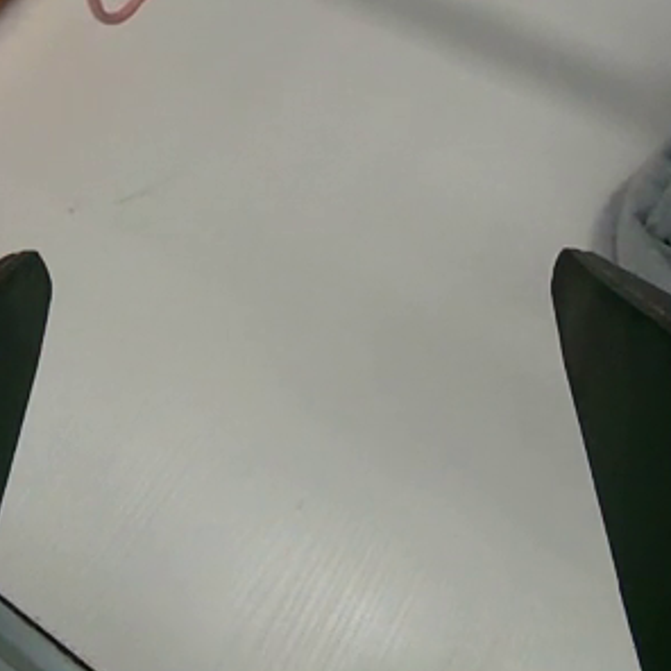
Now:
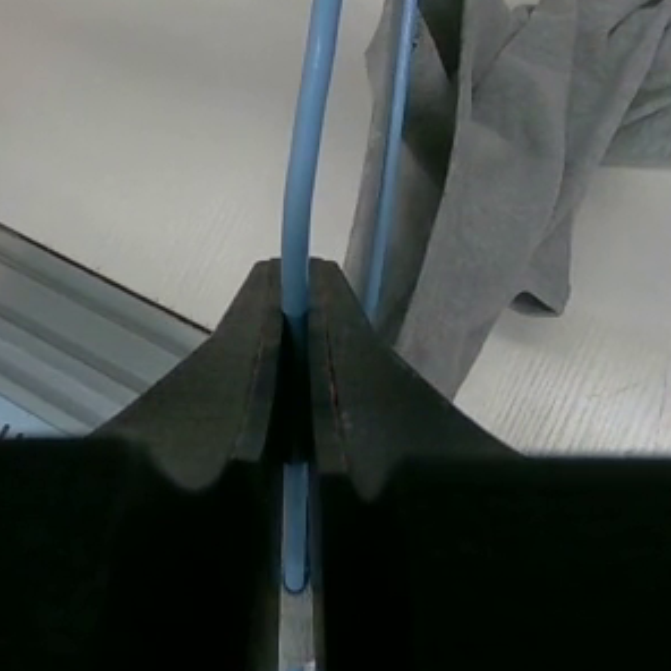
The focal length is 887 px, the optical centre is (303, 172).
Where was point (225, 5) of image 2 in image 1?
[174, 281]
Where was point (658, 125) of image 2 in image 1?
hidden
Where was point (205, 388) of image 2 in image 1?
on the gripper
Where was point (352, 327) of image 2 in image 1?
on the gripper
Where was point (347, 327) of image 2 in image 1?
on the gripper
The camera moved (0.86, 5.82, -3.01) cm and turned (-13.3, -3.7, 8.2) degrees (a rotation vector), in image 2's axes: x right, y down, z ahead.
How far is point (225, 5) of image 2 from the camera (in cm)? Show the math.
In image 1: (174, 281)
Lens distortion: small
Corrected for the turn = (174, 281) rotated by (13.3, 3.7, -8.2) degrees = (234, 88)
Parallax in y = 88 − 5 = 83 px
Pixels from centre = 88 − 172 = -84 px
Depth = (focal length × move down − pixels from centre × move ahead) ÷ parallax = (887 × 5.82 − (-84) × (-3.01)) ÷ 83 = (5162.34 − 252.84) ÷ 83 = 4909.5 ÷ 83 = 59.2 cm
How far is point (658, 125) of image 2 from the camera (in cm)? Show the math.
In image 1: hidden, so can't triangulate
Depth by eye ≈ 49.5 cm
